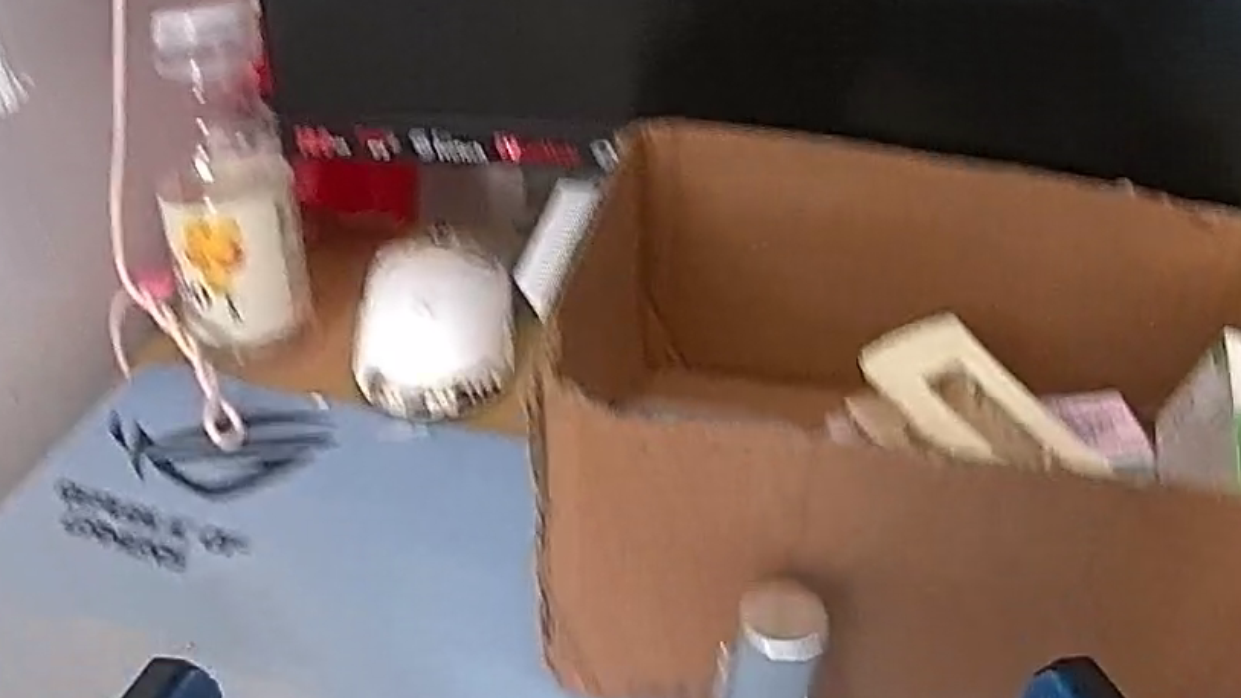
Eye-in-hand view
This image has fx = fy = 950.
What does the white mouse measure across?
A) 6 cm B) 3 cm
-> A) 6 cm
The plastic bottle seen at column 241, row 295 — depth?
A) 6 cm B) 35 cm C) 11 cm D) 20 cm
-> B) 35 cm
